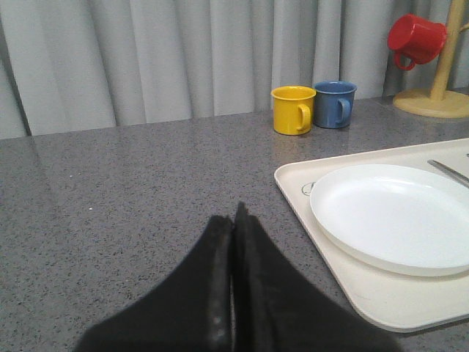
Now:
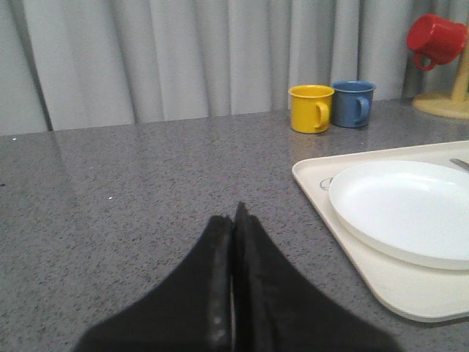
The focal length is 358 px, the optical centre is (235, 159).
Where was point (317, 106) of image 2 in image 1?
[299, 108]
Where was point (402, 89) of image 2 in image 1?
[383, 88]
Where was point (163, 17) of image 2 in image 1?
[141, 18]
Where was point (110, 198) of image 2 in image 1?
[90, 209]
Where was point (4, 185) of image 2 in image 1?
out of view
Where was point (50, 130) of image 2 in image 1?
[28, 135]
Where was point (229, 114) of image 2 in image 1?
[212, 115]
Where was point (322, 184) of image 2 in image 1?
[303, 189]
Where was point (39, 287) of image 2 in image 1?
[18, 308]
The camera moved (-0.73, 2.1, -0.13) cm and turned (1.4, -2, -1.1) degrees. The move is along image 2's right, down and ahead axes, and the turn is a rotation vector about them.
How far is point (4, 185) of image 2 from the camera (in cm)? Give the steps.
Same point in image 1: out of view, so can't triangulate
Estimated depth ≈ 50.8 cm
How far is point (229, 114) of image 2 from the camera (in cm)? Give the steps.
Same point in image 1: (212, 115)
Lens distortion: small
With the camera's turn undone = (212, 115) rotated by (-1.4, 2, 1.1) degrees = (225, 124)
Parallax in y = 124 - 114 = 10 px
Pixels from centre = 124 - 159 = -35 px
Depth = (focal length × move down - pixels from centre × move ahead) / parallax = (358 × 2.1 - (-35) × (-0.13)) / 10 = (751.8 - 4.55) / 10 = 747.25 / 10 = 74.7 cm
